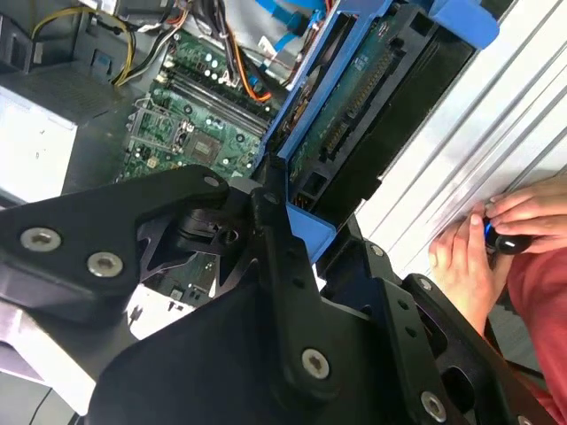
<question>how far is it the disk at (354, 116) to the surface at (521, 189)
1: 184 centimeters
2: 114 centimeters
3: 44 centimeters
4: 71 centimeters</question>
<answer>3</answer>
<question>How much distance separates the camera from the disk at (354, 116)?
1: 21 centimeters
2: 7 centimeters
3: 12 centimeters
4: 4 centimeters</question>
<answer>3</answer>
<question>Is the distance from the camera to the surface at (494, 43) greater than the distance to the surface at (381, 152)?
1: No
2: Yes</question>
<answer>2</answer>
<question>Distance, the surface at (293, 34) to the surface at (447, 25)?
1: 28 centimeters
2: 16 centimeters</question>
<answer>1</answer>
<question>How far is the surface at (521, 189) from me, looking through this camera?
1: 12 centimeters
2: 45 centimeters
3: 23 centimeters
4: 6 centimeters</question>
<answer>2</answer>
